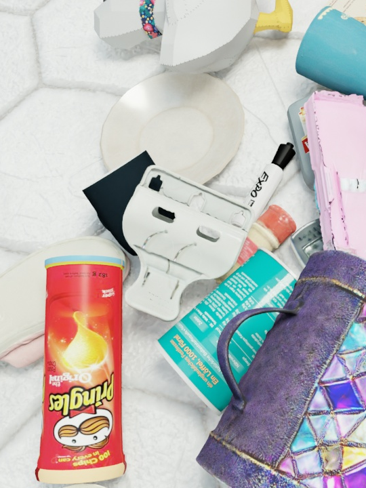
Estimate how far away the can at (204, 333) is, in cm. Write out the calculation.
Opposite edges: (185, 381), (295, 276)
Actual size ~ 15.5 cm
Size in pixels = sqrt((295 - 185)**2 + (381 - 276)**2) = 152 px
Focal length ~ 620 px
Depth = focal length * actual size / size in pixels = 620 * 15.5 / 152 = 63.2 cm
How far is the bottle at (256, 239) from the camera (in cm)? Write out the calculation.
Opposite edges: (287, 213), (218, 283)
Actual size ~ 11.1 cm
Size in pixels = sqrt((287 - 218)**2 + (283 - 213)**2) = 98 px
Depth = focal length * actual size / size in pixels = 620 * 11.1 / 98 = 70.2 cm
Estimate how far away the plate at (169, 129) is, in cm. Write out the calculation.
Opposite edges: (101, 130), (244, 129)
Actual size ~ 18.3 cm
Size in pixels = sqrt((244 - 101)**2 + (130 - 129)**2) = 143 px
Depth = focal length * actual size / size in pixels = 620 * 18.3 / 143 = 79.3 cm
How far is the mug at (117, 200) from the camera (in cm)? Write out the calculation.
Opposite edges: (92, 184), (137, 254)
Actual size ~ 9.7 cm
Size in pixels = sqrt((137 - 92)**2 + (254 - 184)**2) = 83 px
Depth = focal length * actual size / size in pixels = 620 * 9.7 / 83 = 72.5 cm
